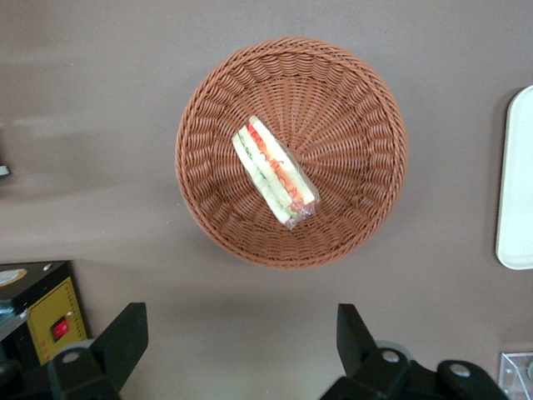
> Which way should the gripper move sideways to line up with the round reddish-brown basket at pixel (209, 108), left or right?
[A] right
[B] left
B
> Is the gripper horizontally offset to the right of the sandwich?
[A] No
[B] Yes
A
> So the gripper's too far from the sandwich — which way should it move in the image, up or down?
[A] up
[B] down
A
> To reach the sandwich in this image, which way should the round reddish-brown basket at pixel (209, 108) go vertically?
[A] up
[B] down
B
